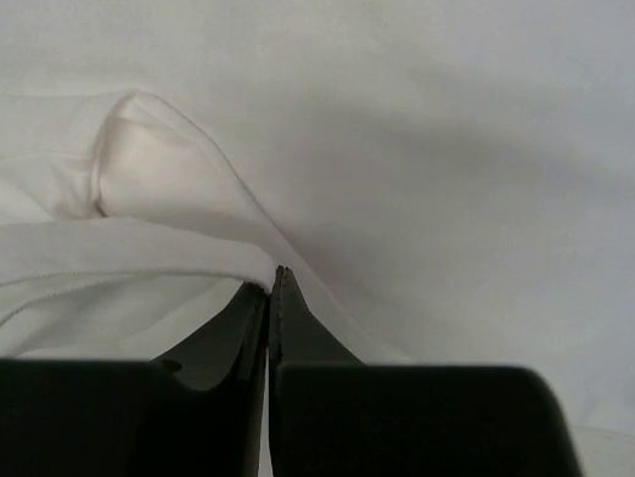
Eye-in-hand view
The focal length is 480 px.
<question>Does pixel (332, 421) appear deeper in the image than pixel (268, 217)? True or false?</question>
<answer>False</answer>
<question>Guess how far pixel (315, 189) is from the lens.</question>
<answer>Around 6.9 inches</answer>
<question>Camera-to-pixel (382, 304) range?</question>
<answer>Around 7.4 inches</answer>
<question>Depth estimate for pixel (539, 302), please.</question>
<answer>Around 7.2 inches</answer>
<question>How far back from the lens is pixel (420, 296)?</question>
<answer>Around 7.3 inches</answer>
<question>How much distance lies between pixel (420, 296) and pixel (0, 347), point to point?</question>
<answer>Around 7.1 inches</answer>
